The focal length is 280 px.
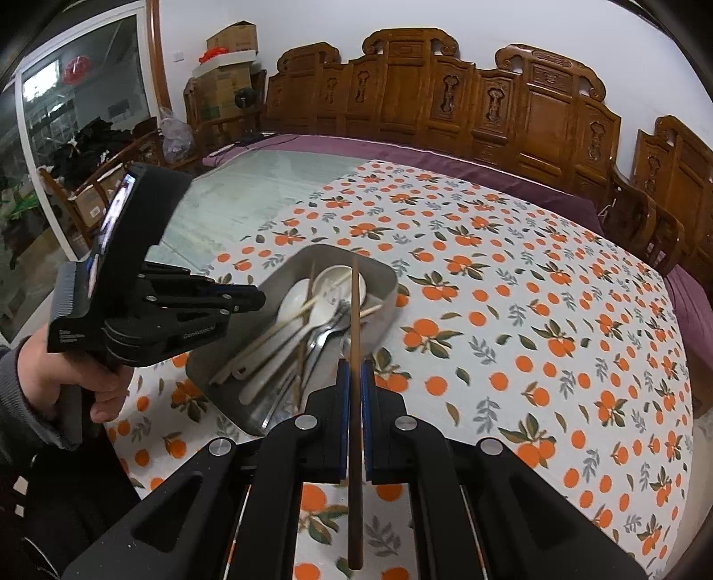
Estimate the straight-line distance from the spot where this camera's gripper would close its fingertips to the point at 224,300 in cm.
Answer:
11.8

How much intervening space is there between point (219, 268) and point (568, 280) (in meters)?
0.54

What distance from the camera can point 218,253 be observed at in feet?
1.38

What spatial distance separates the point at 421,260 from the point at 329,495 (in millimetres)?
306

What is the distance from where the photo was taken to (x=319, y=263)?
1.056ft

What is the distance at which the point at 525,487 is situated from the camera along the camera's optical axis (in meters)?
0.05

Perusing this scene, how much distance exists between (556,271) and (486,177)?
28.36 inches

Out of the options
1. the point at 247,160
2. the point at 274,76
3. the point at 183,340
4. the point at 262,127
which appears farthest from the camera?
the point at 262,127

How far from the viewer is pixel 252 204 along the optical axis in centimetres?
54.0

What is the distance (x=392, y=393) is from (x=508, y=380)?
205 mm

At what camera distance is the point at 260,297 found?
9.22 inches

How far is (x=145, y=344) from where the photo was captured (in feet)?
0.35

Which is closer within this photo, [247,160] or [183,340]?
[183,340]

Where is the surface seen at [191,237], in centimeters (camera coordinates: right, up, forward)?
(-32.7, 12.8, 47.1)

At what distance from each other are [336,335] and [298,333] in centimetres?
4.2

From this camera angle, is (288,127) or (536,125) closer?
(536,125)

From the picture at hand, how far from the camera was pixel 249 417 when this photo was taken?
225 millimetres

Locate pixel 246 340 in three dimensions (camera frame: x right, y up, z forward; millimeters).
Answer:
(-117, -42, 278)

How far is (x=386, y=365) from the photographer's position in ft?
0.86

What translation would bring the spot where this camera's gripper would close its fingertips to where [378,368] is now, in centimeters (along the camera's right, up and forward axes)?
(2.2, -2.9, 13.2)

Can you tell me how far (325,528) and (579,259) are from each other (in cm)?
54.1

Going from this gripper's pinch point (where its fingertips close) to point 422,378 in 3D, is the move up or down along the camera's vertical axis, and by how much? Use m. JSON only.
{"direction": "down", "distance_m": 0.037}

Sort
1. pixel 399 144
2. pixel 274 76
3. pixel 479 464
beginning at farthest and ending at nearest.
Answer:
pixel 274 76 > pixel 399 144 > pixel 479 464

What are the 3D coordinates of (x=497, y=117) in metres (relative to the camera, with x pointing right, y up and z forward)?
(0.625, 0.806, 0.882)

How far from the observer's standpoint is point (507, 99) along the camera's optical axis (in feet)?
2.67

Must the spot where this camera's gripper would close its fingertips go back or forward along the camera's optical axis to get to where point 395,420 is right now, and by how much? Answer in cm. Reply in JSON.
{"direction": "back", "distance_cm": 4.9}

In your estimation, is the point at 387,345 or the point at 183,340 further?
the point at 387,345
